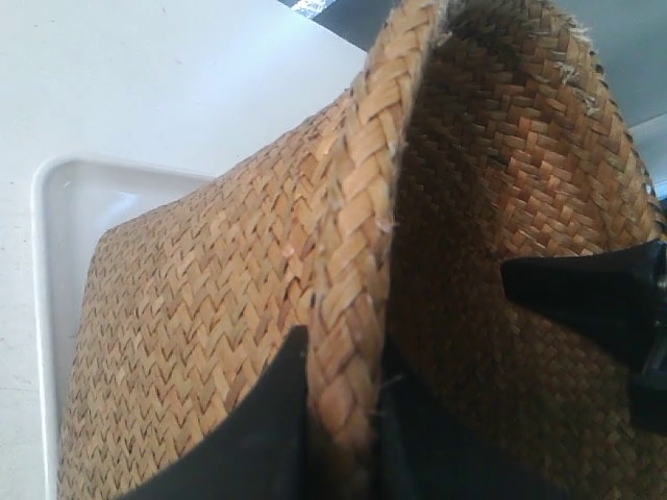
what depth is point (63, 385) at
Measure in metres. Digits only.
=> 0.297
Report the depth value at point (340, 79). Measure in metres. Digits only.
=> 0.703
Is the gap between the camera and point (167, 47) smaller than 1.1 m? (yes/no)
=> Yes.
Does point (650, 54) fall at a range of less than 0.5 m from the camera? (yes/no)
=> No.
